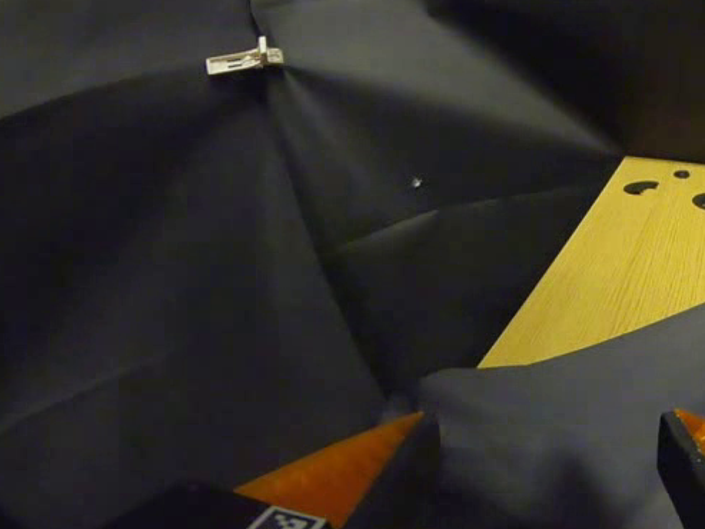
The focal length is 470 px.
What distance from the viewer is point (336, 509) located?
0.099 m

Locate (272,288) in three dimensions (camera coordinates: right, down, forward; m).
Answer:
(-0.102, 0.034, 0.571)

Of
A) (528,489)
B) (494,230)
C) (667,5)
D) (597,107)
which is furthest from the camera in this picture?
(494,230)

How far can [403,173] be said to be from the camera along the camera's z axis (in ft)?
1.922

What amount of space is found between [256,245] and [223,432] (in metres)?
0.270

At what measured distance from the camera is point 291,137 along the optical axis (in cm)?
54.9

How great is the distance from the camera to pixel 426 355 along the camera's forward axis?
655 mm

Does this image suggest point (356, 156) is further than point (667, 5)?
Yes

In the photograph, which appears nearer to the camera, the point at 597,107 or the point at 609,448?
the point at 609,448

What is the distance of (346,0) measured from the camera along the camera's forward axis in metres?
0.488

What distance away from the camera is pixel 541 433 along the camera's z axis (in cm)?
20.9

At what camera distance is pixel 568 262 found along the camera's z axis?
35.2 centimetres

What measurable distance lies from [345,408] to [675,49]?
0.680 m

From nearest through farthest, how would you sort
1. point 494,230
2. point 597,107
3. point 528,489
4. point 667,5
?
point 528,489 → point 667,5 → point 597,107 → point 494,230

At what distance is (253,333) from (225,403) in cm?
11.1

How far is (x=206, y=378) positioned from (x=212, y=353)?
35mm

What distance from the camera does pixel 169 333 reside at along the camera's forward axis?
508 mm

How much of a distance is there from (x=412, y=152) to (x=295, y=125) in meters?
0.158

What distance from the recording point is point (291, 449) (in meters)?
0.595

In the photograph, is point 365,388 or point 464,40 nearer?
point 464,40

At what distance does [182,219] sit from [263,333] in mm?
183

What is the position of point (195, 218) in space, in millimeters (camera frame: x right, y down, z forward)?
(-188, -53, 512)

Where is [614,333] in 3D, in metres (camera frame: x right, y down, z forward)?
(0.168, 0.057, 0.264)
